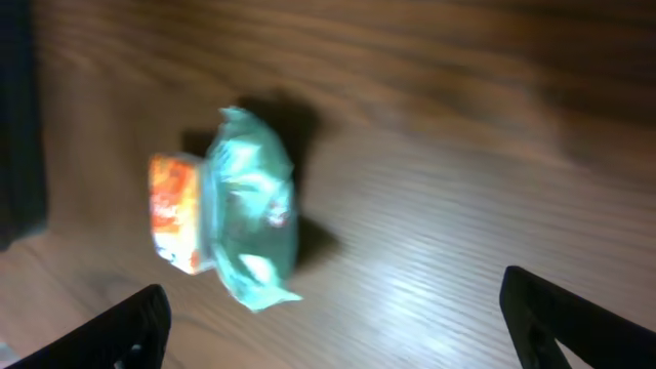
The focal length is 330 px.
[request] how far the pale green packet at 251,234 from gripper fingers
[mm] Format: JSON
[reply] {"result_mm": 99}
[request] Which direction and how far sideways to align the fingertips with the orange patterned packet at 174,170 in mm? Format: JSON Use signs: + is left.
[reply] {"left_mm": 97}
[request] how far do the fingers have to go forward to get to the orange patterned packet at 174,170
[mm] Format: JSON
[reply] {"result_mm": 124}
